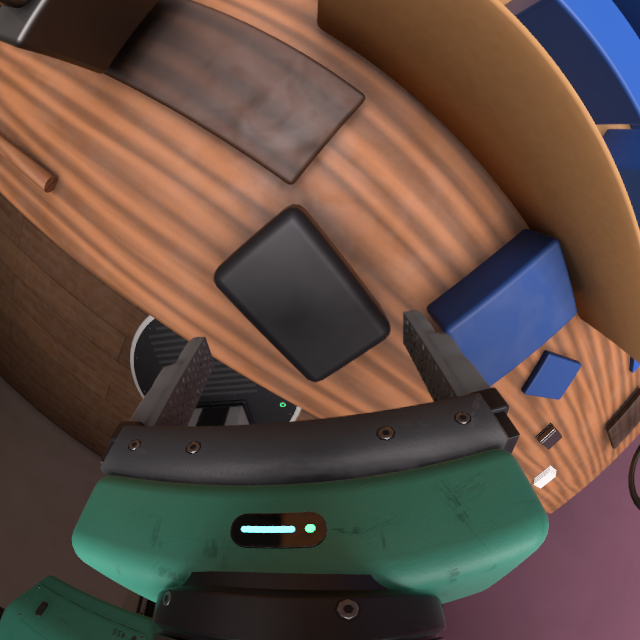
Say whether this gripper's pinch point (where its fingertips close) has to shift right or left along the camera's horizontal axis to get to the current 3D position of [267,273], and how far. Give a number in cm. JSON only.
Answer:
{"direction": "left", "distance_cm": 2.5}

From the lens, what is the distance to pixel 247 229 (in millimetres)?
225

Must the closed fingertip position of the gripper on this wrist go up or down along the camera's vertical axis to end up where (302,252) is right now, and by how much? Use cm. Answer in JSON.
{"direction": "up", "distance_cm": 5.4}

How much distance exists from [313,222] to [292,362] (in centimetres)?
10.4

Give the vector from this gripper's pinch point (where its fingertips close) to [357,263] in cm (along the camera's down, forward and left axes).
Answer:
(-5.7, 7.6, -4.0)

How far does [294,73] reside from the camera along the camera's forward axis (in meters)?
0.159

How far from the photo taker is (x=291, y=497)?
5.4 centimetres

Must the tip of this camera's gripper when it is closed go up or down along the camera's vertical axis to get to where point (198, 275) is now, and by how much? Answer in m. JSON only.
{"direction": "up", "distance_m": 0.049}

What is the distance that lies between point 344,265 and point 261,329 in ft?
0.241

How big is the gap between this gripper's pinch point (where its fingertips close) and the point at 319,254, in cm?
5.8

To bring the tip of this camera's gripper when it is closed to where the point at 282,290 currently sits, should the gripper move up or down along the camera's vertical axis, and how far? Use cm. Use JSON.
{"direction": "up", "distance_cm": 3.0}

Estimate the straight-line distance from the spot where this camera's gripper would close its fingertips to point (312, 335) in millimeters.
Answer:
47

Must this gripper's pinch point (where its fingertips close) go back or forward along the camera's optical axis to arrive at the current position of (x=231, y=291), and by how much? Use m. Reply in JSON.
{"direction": "forward", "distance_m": 0.031}

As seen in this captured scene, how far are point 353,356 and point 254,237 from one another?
111 millimetres

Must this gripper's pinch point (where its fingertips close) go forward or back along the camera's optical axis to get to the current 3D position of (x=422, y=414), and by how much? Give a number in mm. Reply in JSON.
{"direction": "back", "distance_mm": 92}

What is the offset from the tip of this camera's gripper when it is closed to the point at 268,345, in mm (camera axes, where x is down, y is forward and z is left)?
(13, 107, 39)

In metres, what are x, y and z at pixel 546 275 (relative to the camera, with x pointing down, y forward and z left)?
(-0.037, 0.195, -0.187)

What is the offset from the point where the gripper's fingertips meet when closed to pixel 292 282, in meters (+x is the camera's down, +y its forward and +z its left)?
(-0.036, 0.029, 0.009)

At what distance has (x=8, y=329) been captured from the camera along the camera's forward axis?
1.029 metres

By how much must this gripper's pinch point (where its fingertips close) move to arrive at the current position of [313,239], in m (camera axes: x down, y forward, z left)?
(-0.062, 0.018, -0.005)
